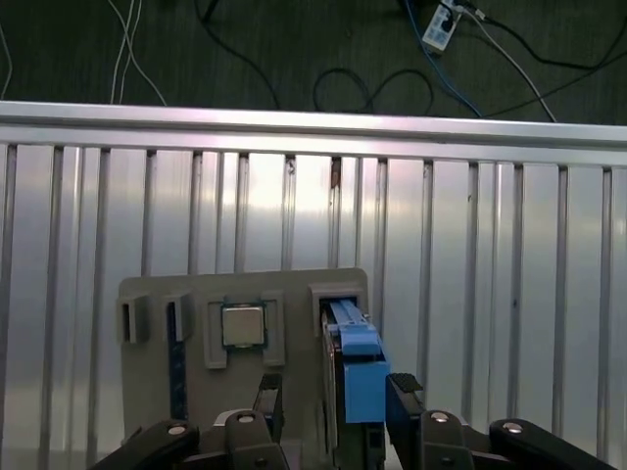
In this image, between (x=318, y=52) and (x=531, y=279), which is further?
(x=318, y=52)

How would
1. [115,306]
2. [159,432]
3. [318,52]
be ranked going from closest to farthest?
[159,432], [115,306], [318,52]

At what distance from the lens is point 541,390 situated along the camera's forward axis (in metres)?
0.334

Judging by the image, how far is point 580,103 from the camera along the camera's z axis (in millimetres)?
1206

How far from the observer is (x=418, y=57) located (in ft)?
3.901

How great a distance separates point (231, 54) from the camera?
118.8 cm

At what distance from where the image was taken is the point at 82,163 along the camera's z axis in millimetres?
334

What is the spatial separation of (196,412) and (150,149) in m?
0.227

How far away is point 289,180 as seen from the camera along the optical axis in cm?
34.2

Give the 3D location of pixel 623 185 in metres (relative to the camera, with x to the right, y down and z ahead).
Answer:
(0.276, -0.048, 0.340)

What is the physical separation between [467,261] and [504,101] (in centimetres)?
107.4

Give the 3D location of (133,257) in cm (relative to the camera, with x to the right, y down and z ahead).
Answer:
(-15.2, 1.5, 33.2)

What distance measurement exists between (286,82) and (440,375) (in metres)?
1.057

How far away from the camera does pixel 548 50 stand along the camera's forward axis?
3.957ft

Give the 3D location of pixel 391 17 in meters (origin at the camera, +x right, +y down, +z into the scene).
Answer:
(0.247, -0.685, 1.187)

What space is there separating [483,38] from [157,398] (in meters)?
1.333

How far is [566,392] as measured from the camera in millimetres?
334

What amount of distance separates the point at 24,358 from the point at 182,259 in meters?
0.159

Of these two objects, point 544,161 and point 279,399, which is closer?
point 279,399

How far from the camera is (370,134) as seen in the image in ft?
1.116

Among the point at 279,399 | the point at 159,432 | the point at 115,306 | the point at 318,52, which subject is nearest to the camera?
the point at 159,432

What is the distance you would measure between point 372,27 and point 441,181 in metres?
1.042
